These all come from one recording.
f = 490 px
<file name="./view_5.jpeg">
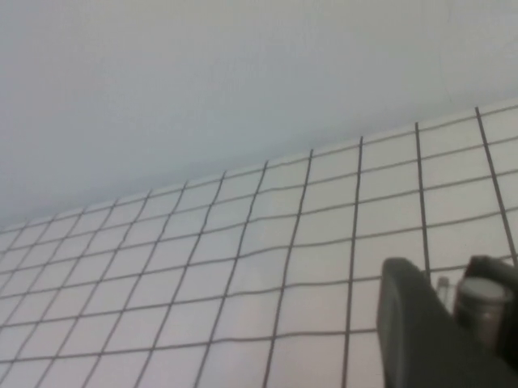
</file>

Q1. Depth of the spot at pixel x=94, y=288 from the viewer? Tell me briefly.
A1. Roughly 47cm from the viewpoint.

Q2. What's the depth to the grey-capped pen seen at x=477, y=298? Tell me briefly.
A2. 11cm or so.

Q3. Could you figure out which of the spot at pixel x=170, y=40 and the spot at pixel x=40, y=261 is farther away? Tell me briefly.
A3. The spot at pixel x=40, y=261.

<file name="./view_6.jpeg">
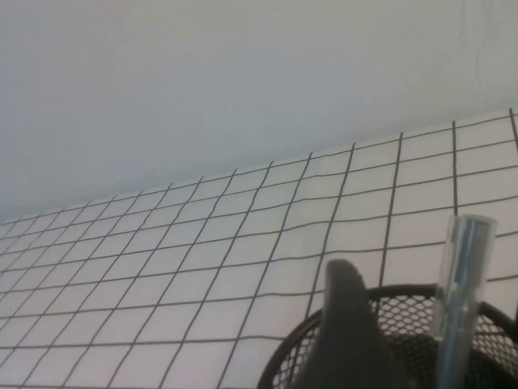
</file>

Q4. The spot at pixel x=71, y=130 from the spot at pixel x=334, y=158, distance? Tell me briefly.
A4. 36cm or so.

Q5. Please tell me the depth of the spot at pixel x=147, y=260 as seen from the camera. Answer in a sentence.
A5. The camera is 52cm from the spot at pixel x=147, y=260.

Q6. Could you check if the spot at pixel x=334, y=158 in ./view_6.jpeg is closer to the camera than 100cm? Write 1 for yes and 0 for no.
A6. 1

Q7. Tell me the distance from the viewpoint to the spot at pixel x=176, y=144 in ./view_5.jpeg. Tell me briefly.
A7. About 53cm.

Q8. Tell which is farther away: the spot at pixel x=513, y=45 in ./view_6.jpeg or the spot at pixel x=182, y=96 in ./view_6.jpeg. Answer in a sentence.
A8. I'd go with the spot at pixel x=182, y=96 in ./view_6.jpeg.

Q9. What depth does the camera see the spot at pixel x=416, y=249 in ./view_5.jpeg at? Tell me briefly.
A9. Estimated at 33cm.

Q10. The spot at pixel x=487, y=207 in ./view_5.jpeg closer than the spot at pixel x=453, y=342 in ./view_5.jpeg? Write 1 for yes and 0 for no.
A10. 0

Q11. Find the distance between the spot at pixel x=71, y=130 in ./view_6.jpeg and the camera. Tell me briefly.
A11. Roughly 65cm.

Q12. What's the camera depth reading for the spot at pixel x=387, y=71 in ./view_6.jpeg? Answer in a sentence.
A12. It's 48cm away.

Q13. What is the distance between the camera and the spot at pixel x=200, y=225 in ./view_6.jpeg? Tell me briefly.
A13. Looks like 53cm.

